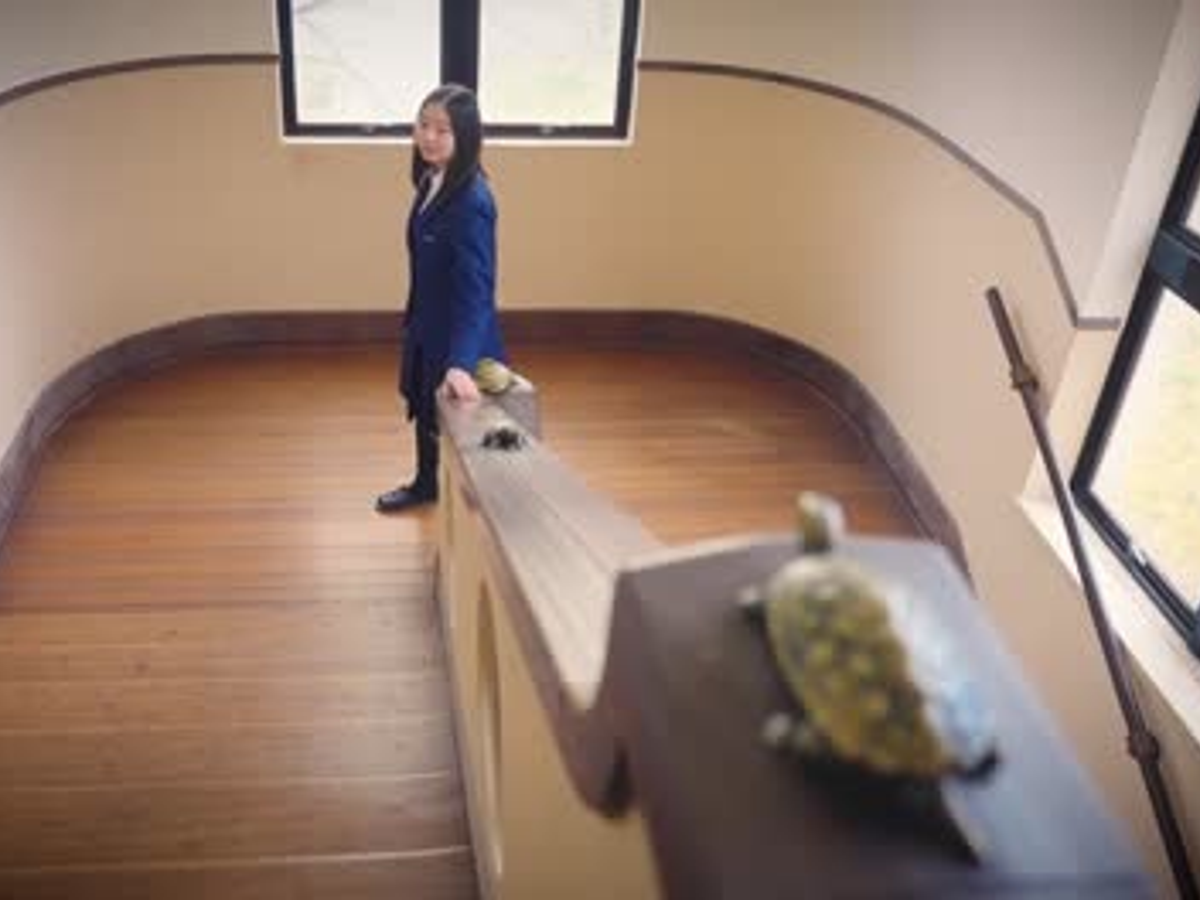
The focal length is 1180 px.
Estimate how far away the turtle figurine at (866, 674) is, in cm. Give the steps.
Edge pixels: (744, 588), (987, 852)
Actual span ≈ 26.9 cm
Span in pixels = sqrt((987 - 744)^2 + (852 - 588)^2) = 359 px
Depth = focal length * actual span / span in pixels = 1180 * 26.9 / 359 = 88.4 cm
